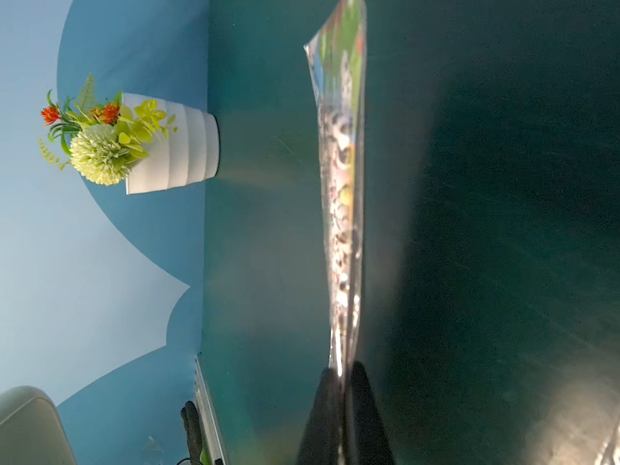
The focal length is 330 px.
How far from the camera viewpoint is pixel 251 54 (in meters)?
0.342

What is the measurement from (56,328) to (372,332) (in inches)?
25.40

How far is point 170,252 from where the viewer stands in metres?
0.639

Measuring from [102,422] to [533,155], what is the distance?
88.2cm

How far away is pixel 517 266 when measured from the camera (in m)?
0.116

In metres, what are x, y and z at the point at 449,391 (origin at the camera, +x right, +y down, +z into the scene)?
(0.062, 0.065, 0.148)

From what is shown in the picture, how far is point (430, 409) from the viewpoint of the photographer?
159 millimetres

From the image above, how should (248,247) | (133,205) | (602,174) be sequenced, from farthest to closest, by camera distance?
(133,205) → (248,247) → (602,174)

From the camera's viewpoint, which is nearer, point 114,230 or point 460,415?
point 460,415

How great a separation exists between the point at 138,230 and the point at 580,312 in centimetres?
63.3

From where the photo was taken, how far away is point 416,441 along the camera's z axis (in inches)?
6.65

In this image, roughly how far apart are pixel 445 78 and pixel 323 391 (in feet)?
0.403

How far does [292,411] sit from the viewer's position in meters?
0.303

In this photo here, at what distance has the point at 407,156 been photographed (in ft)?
0.519

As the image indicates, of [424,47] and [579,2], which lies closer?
[579,2]

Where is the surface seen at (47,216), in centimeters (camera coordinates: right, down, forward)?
(-41.0, -2.6, 54.2)

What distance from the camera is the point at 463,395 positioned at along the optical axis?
142mm

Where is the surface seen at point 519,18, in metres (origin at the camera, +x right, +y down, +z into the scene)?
(0.073, -0.069, 0.106)

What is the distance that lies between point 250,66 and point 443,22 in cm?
25.6

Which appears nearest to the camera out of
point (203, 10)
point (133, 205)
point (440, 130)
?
point (440, 130)

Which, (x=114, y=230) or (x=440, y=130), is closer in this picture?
(x=440, y=130)

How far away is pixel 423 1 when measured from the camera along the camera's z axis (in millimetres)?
141

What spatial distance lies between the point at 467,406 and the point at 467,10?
15.1cm
